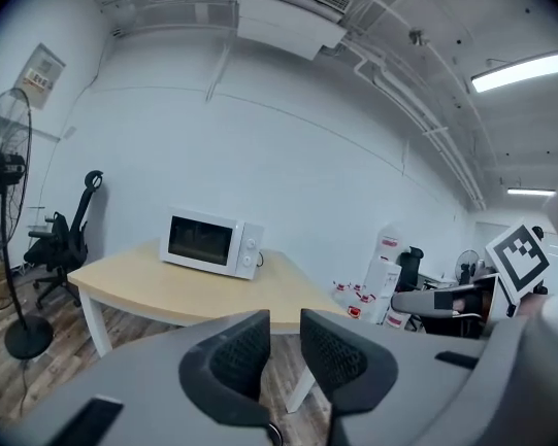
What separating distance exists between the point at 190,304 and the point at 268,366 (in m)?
1.002

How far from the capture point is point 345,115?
1674 mm

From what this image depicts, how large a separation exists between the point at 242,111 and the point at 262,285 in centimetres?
161.9

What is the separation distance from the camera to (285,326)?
0.433m

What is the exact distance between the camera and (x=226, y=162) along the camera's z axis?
4.616 feet

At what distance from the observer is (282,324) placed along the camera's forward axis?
429 millimetres

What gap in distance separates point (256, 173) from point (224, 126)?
1.889 ft

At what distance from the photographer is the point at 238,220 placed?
644 millimetres

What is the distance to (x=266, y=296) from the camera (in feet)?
1.879

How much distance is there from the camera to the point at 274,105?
57.93 inches

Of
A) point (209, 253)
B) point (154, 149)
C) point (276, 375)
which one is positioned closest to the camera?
point (209, 253)

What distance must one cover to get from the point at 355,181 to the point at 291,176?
2.659 ft

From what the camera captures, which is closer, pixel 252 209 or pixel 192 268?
pixel 192 268

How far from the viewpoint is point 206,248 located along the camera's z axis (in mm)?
636

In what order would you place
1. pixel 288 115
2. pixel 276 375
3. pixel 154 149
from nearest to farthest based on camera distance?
pixel 276 375 → pixel 154 149 → pixel 288 115

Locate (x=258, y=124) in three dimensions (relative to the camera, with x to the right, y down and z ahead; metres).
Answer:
(-0.211, -0.997, 1.451)

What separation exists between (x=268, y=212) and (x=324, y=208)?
2.002 ft

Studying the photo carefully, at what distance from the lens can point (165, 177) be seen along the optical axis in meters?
1.282

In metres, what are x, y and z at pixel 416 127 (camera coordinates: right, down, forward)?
(2.385, -1.755, 2.001)

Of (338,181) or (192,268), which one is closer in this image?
(192,268)

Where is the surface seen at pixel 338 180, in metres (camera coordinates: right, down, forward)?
(0.674, -0.488, 1.694)

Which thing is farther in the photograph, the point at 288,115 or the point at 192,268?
the point at 288,115

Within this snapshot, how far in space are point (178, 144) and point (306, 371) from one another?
195.3cm
